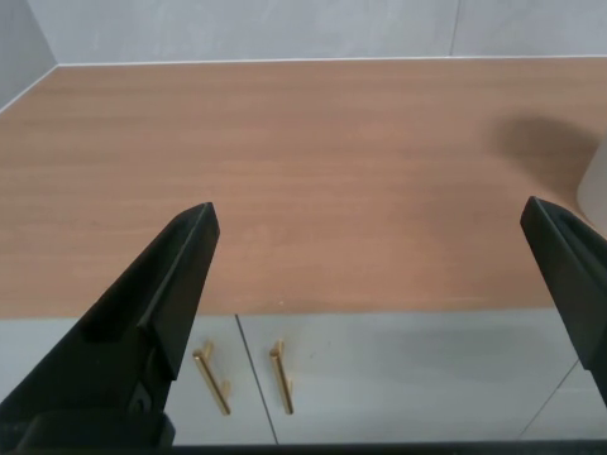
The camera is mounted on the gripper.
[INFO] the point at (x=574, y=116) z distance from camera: 61.2 centimetres
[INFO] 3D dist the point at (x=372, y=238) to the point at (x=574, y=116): 43.6 centimetres
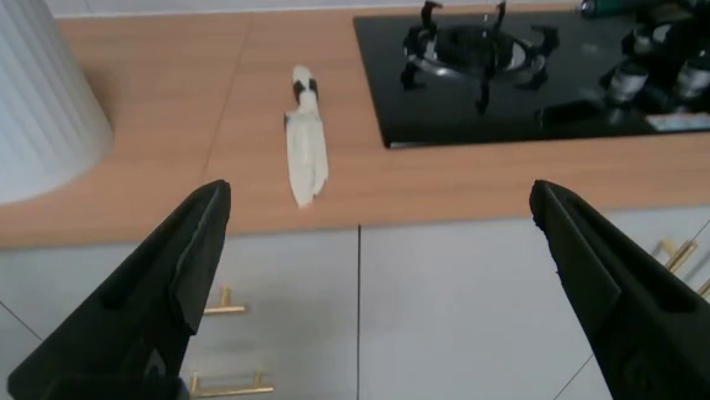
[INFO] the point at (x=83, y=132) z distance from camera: 39.8 centimetres
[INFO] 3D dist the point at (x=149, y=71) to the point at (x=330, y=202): 38.5 centimetres
